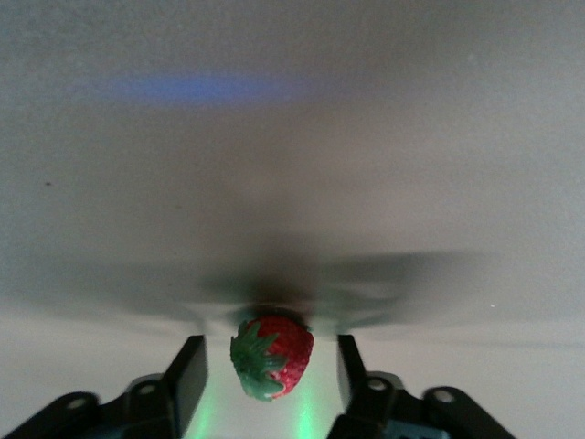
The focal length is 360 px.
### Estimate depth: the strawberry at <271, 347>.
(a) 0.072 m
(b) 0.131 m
(b)

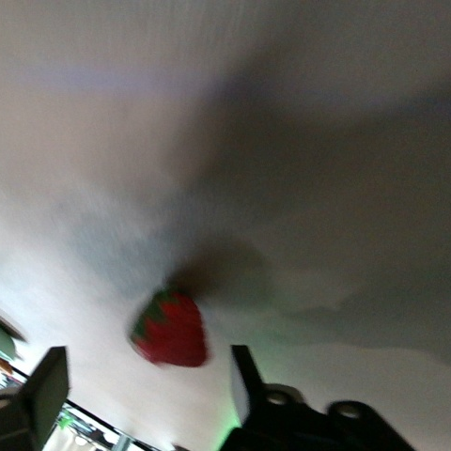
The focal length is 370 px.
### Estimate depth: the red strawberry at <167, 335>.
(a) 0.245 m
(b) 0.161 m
(b)

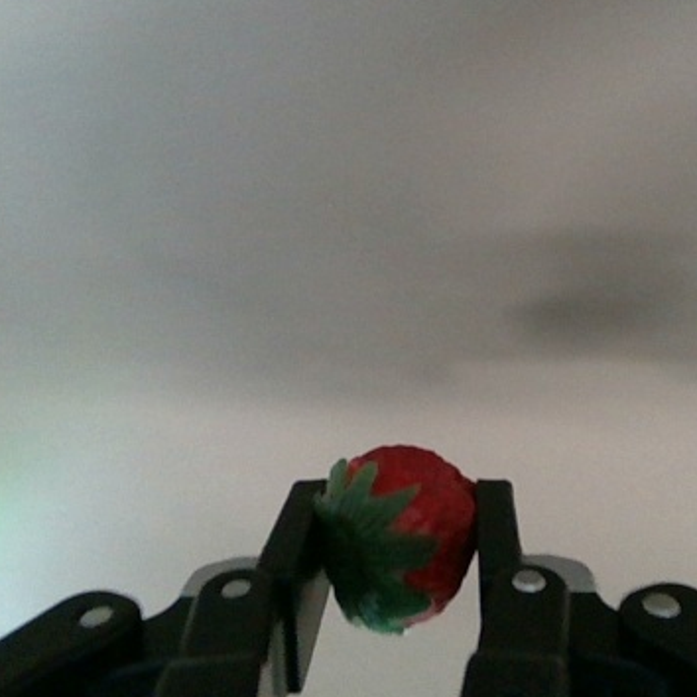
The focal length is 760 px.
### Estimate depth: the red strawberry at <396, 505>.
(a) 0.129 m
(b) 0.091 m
(a)

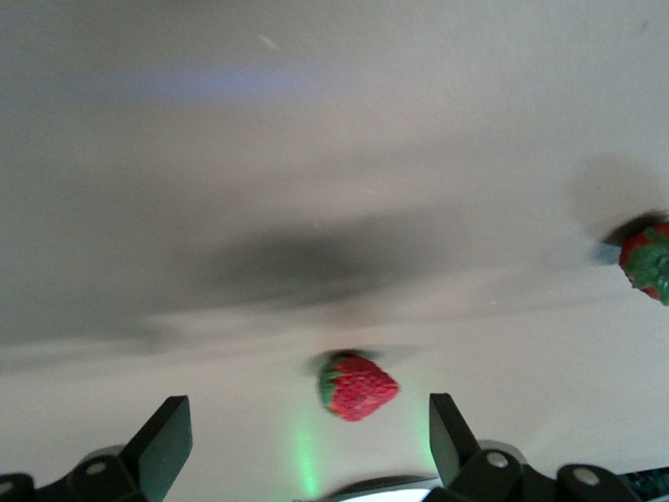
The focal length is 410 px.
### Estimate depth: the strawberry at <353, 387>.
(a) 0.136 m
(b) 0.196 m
(b)

